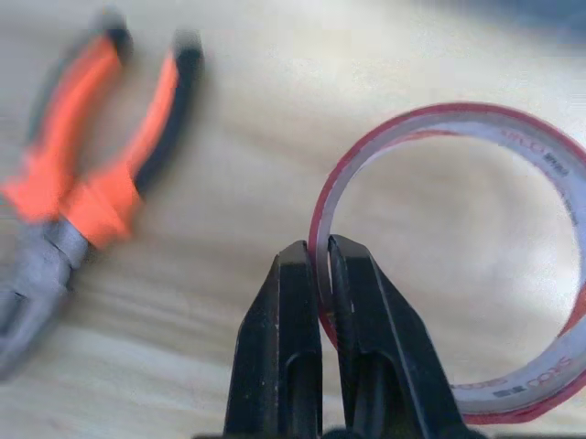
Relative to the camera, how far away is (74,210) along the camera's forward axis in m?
0.130

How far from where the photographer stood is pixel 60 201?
0.425 ft

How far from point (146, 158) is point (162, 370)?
0.274 ft

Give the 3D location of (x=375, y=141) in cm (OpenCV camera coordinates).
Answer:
(2.4, -2.1, 9.9)

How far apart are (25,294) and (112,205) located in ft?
0.134

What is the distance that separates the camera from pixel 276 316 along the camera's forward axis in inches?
2.70

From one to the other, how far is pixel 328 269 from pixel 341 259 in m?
0.011

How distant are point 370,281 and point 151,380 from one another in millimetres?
109

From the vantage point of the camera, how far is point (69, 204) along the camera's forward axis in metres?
0.130

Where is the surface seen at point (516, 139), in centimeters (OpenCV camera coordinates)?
(6.6, -2.3, 10.2)

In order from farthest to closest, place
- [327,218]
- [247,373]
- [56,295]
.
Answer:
[56,295]
[327,218]
[247,373]

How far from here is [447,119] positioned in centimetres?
9.9

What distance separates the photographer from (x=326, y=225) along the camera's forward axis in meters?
0.095

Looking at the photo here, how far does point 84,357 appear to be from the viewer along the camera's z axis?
13.8 centimetres

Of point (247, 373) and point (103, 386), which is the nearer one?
point (247, 373)

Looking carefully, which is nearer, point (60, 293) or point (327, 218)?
point (327, 218)

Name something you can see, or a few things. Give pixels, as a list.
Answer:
- red tape [514, 229]

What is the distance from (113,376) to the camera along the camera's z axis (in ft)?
0.455
